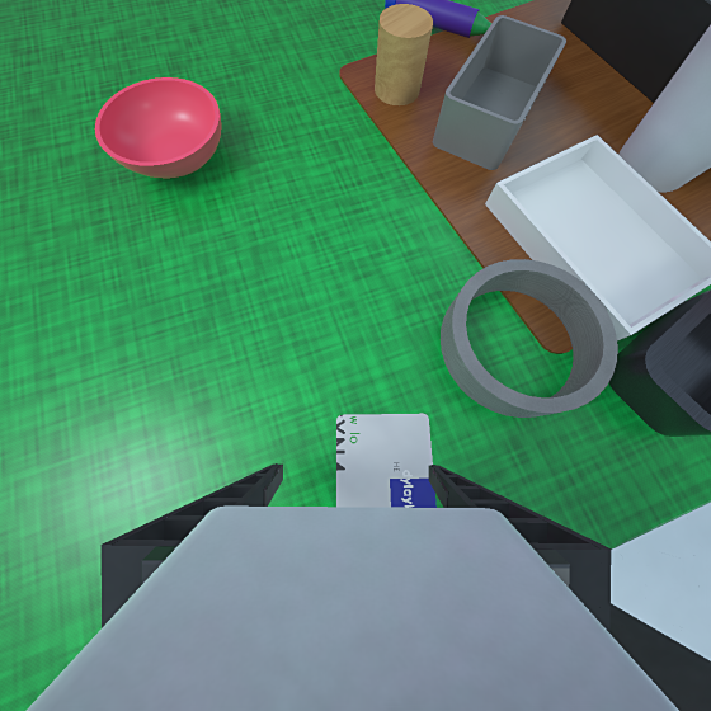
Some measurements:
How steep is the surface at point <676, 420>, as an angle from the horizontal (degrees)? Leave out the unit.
90
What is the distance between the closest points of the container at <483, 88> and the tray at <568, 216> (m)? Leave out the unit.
0.023
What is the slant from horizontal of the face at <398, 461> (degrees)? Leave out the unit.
0
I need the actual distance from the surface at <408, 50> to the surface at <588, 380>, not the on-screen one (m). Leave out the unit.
0.253
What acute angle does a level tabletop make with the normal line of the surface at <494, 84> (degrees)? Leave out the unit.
90
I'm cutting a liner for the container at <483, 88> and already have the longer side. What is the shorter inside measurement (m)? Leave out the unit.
0.050
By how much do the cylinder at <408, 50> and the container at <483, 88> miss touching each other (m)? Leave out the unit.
0.031
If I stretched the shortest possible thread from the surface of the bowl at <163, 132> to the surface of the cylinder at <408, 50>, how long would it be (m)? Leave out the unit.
0.126
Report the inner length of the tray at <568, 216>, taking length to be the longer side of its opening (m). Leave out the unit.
0.120
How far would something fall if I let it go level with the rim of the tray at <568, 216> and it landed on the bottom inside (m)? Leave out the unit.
0.016
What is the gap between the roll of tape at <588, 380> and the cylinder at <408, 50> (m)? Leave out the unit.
0.172
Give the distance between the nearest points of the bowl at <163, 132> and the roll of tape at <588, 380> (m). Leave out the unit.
0.194
